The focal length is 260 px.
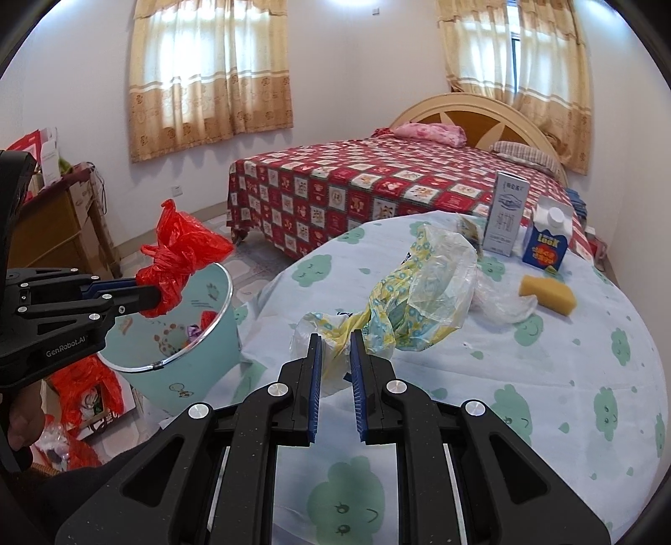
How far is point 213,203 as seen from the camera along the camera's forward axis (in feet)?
6.94

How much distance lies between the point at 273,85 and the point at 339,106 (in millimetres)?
935

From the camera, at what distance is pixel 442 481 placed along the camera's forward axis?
0.127 ft

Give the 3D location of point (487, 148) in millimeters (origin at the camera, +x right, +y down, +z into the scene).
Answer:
(1458, -1191, 1892)

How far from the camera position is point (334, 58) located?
2169 millimetres

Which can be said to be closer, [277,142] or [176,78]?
[176,78]

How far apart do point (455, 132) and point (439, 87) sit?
63.0 centimetres

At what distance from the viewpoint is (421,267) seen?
0.555ft

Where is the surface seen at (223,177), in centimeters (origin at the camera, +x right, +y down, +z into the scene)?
(-97.2, -88.0, 206.3)

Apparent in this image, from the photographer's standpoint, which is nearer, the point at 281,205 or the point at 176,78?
the point at 281,205

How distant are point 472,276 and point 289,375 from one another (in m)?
0.13

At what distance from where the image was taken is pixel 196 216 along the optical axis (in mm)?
2028

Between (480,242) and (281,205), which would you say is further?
(281,205)

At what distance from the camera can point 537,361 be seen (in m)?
0.19

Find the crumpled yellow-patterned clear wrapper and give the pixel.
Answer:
(414, 292)

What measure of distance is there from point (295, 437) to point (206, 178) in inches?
92.47

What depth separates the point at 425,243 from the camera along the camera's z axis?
0.18 meters

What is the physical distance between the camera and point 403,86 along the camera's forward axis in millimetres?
2181
